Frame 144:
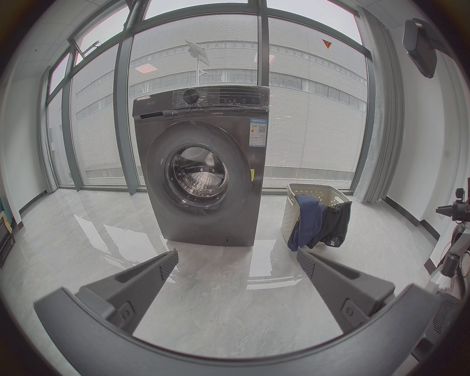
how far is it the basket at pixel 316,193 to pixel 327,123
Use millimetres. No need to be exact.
925
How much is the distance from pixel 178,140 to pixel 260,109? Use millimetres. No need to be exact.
344
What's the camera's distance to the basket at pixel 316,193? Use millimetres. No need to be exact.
821
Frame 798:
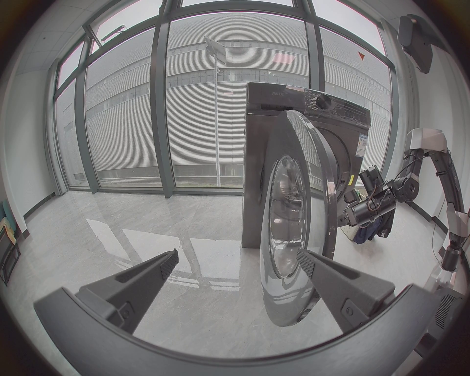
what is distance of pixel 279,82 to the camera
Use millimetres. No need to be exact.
916
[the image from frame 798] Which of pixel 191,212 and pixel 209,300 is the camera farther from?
pixel 191,212
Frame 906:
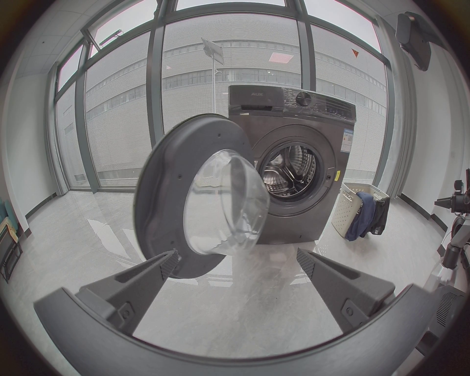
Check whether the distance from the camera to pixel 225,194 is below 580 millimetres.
Yes
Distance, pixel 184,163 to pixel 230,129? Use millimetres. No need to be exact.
160
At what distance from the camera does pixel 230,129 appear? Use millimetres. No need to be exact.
298
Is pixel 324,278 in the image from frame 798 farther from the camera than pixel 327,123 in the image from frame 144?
No
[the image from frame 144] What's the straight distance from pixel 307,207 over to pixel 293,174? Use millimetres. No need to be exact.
923
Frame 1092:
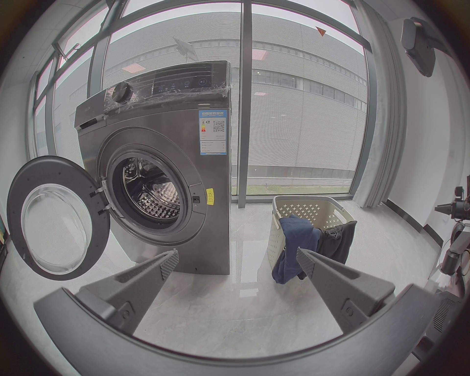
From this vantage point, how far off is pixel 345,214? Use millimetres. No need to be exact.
507
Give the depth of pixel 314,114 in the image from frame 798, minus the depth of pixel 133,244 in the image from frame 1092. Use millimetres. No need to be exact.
-89
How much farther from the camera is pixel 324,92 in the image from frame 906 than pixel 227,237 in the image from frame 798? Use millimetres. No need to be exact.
128
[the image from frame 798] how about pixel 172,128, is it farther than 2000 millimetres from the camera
No
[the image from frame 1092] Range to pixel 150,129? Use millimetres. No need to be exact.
278
